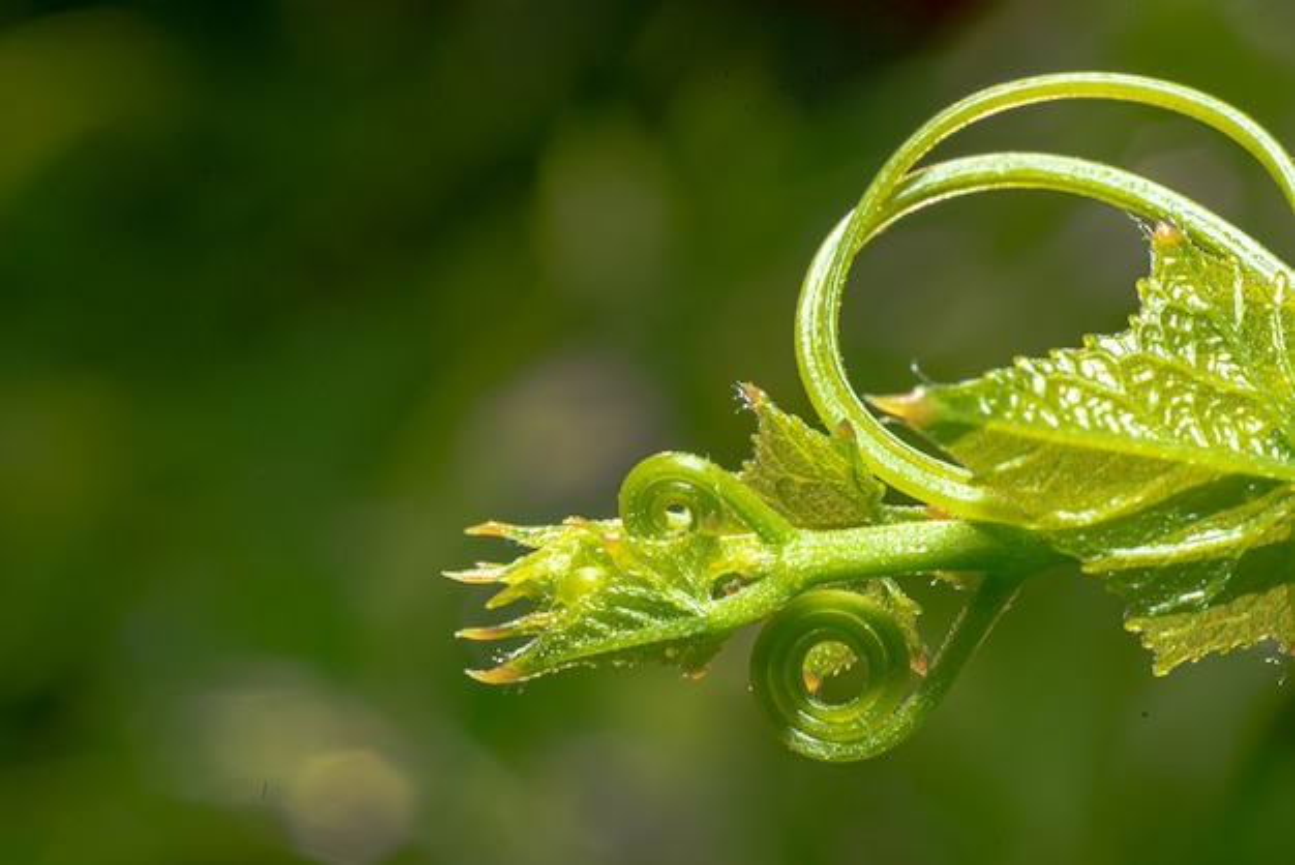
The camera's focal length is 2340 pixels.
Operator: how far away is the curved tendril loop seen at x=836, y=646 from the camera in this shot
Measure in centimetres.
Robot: 11.9 centimeters.
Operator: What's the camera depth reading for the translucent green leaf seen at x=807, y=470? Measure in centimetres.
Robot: 11.5 centimeters.
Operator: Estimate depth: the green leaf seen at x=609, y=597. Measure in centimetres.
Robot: 11.3 centimeters.
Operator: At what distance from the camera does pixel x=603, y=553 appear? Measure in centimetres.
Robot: 11.4 centimeters.
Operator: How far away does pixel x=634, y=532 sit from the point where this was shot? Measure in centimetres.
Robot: 11.5 centimeters.
